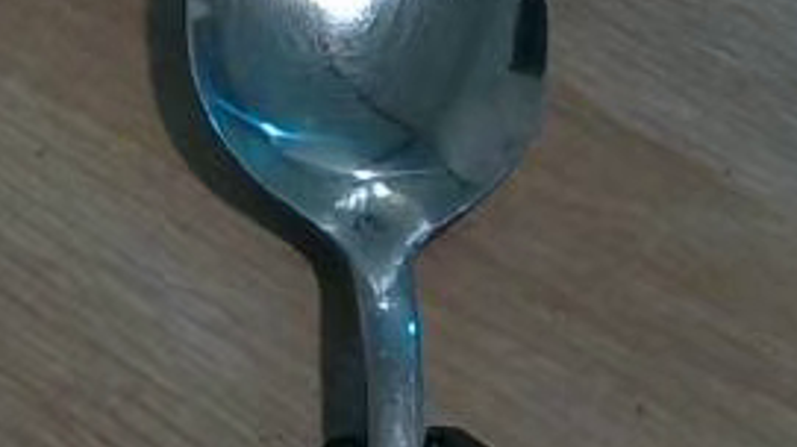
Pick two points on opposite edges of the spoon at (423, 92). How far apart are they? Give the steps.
Physical size ≈ 3.1 cm
Edge pixels: (211, 116), (538, 80)
Size in pixels = √((538 − 211)² + (116 − 80)²) = 329 px
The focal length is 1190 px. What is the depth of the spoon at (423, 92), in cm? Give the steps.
Distance from the camera = focal length × physical size / size in pixels = 1190 × 3.1 / 329 = 11.2 cm
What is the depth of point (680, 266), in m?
0.112
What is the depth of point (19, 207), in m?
0.111
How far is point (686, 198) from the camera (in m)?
0.115
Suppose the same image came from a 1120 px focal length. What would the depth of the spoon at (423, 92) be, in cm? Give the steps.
Distance from the camera = focal length × physical size / size in pixels = 1120 × 3.1 / 329 = 10.6 cm
